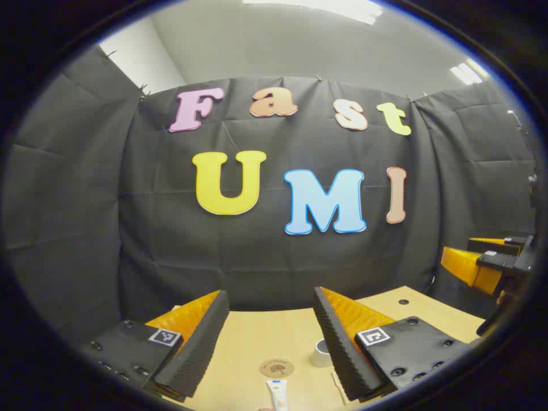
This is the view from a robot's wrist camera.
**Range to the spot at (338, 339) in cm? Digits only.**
6

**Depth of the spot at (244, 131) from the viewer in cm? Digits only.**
85

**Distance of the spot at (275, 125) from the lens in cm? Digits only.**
86

